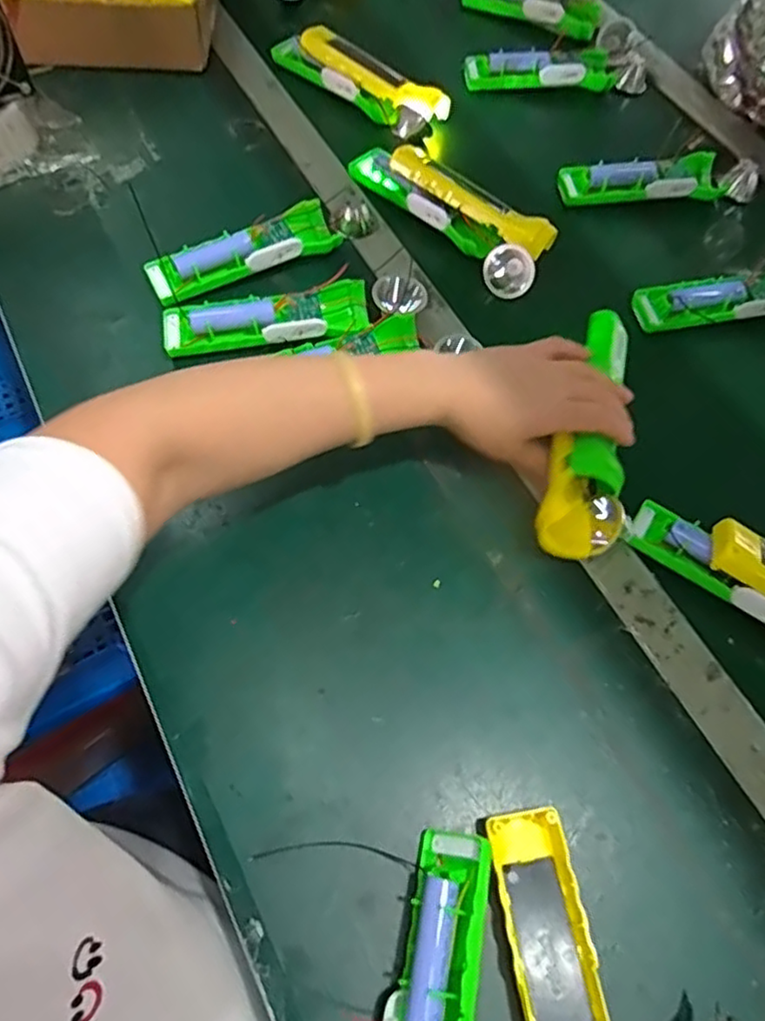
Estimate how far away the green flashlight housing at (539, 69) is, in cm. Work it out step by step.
Endpoints: (463, 71), (615, 71)
Actual size ≈ 16.8 cm
Size in pixels = 615 − 463 = 152 px
Focal length ≈ 650 px
Distance from the camera = focal length × actual size / size in pixels = 650 × 16.8 / 152 = 71.8 cm
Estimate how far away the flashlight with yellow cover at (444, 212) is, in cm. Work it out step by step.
Endpoints: (369, 150), (533, 286)
Actual size ≈ 19.5 cm
Size in pixels = √((533 − 369)² + (286 − 150)²) = 213 px
Distance from the camera = focal length × actual size / size in pixels = 650 × 19.5 / 213 = 59.5 cm
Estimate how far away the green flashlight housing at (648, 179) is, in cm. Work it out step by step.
Endpoints: (558, 192), (712, 175)
Actual size ≈ 15.3 cm
Size in pixels = √((712 − 558)² + (192 − 175)²) = 155 px
Distance from the camera = focal length × actual size / size in pixels = 650 × 15.3 / 155 = 64.2 cm
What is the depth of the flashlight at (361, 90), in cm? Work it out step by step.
Endpoints: (288, 38), (444, 122)
Actual size ≈ 18.4 cm
Size in pixels = √((444 − 288)² + (122 − 38)²) = 177 px
Distance from the camera = focal length × actual size / size in pixels = 650 × 18.4 / 177 = 67.6 cm
